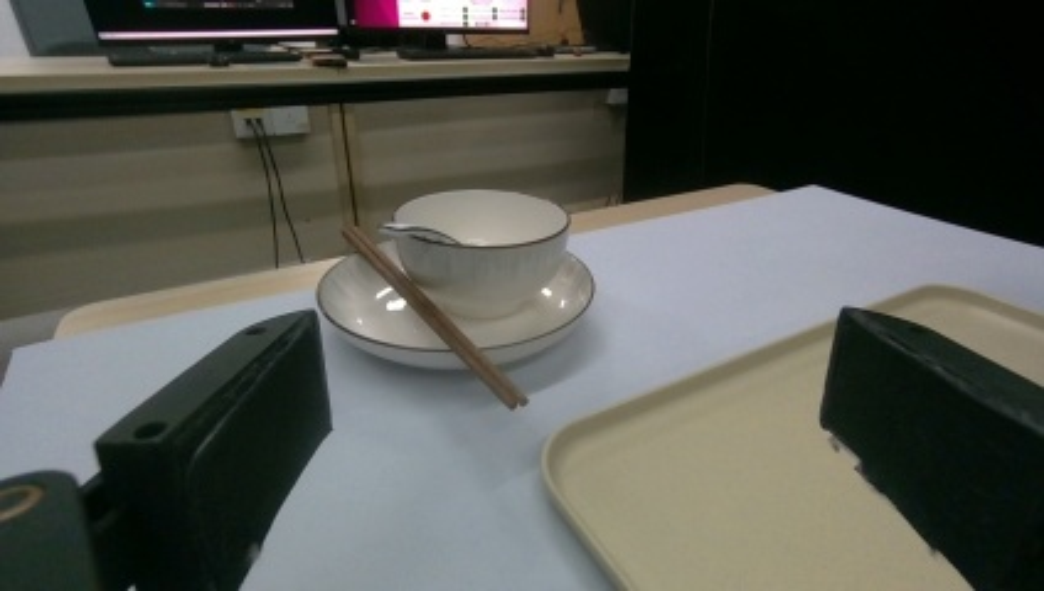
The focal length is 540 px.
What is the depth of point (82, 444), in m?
0.259
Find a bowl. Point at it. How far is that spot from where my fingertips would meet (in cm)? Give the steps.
Where the fingertips would meet: at (567, 331), depth ≈ 11.4 cm
Bowl: at (483, 249), depth ≈ 30.4 cm
Ahead = object depth − fingertip depth = 30.4 − 11.4 = 19.0 cm
Right of the fingertips ≈ -3.1 cm
Down from the fingertips ≈ -3.4 cm
Distance = √(ahead² + right² + down²) = √(19.0² + (-3.1)² + (-3.4)²) = 19.5 cm
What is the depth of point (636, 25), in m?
1.405
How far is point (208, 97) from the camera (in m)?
1.100
